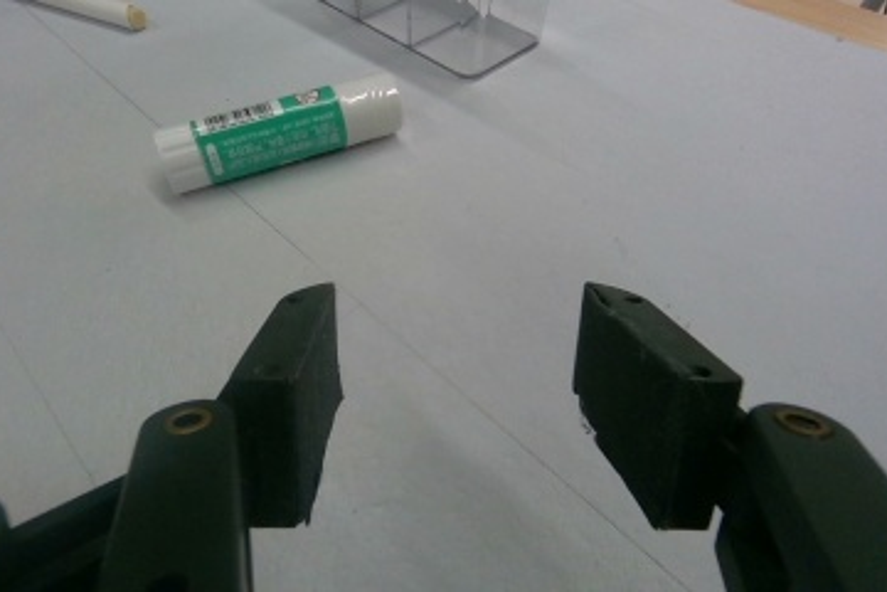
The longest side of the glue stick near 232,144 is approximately 9.5 centimetres.
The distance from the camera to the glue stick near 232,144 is 20.2 centimetres.
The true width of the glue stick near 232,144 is 2.3 centimetres.
